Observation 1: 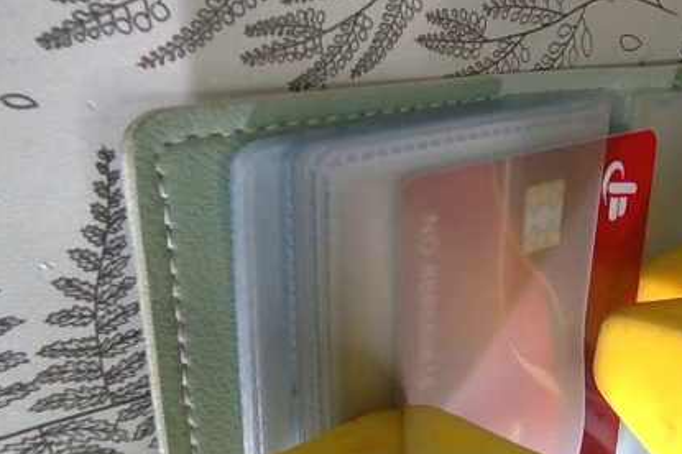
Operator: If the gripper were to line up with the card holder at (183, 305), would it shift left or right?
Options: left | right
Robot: left
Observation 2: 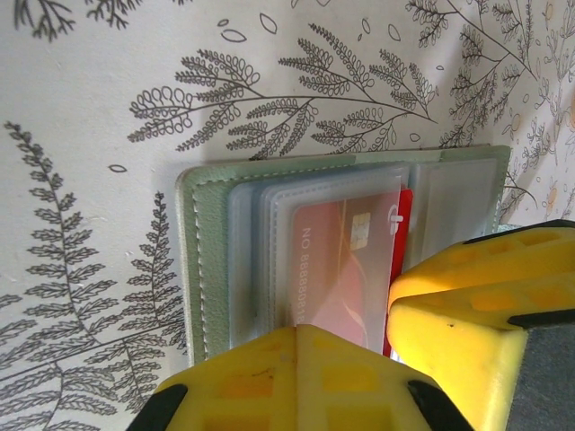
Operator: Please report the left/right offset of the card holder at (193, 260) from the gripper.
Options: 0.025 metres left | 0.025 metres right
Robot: 0.025 metres left
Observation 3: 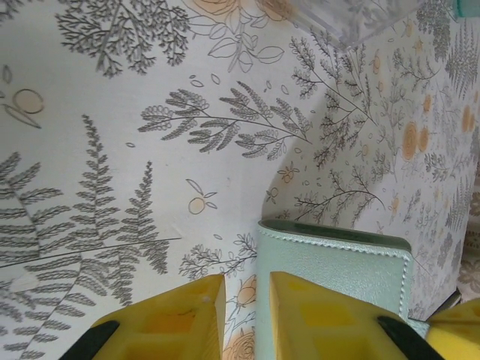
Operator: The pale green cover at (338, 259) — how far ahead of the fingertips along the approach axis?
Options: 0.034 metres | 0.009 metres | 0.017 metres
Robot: 0.034 metres
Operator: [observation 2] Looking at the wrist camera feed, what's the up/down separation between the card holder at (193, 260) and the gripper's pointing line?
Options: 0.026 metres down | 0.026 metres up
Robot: 0.026 metres up
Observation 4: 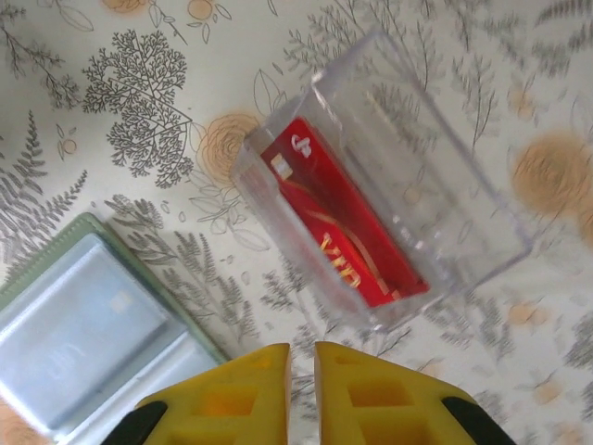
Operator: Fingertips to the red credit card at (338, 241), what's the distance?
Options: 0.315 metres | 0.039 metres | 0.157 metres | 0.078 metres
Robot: 0.078 metres
